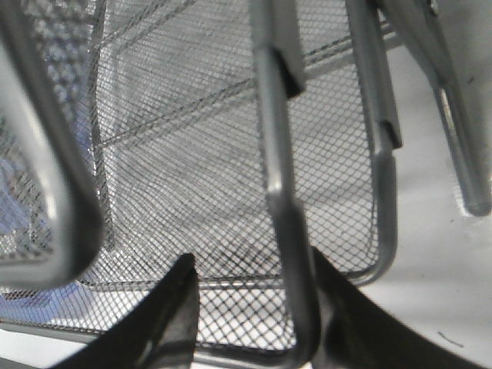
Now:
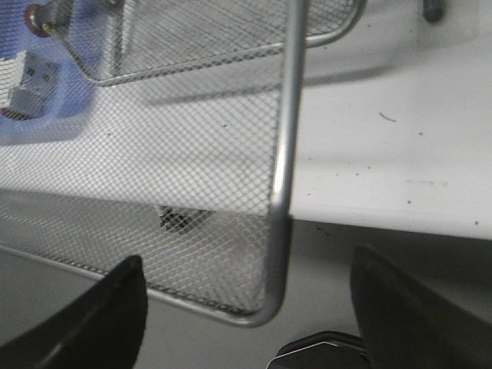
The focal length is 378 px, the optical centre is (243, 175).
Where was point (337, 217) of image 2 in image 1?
out of view
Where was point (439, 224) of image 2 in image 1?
out of view
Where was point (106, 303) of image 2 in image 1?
on the gripper
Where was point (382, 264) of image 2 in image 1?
on the gripper
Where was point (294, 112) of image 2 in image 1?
moved
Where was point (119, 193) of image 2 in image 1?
out of view
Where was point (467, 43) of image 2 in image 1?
out of view
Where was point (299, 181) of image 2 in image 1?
out of view
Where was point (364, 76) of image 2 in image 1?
[400, 276]
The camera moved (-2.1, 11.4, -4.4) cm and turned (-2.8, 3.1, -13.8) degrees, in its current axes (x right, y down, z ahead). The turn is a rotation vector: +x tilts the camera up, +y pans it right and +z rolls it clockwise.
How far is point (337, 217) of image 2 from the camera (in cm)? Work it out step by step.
Match in image 1: out of view, so can't triangulate
Estimated depth ≈ 22.6 cm
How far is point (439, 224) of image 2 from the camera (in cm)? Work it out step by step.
Match in image 1: out of view, so can't triangulate
Estimated depth ≈ 19.5 cm
